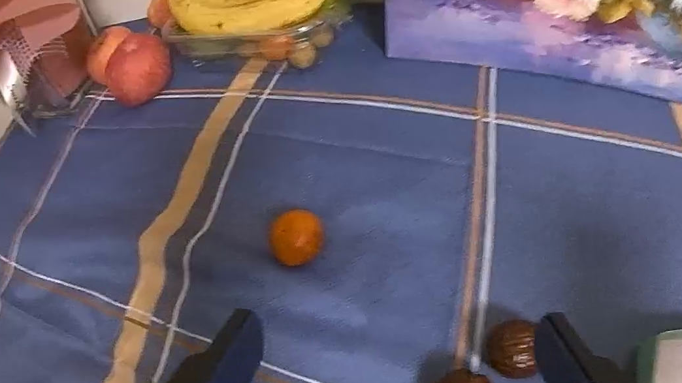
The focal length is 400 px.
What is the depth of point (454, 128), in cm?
30.7
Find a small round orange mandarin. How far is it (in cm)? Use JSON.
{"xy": [295, 237], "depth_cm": 24.2}
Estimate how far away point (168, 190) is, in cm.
29.0
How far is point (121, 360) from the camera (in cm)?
21.9
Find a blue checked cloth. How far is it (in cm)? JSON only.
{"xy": [473, 199], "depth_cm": 27.4}
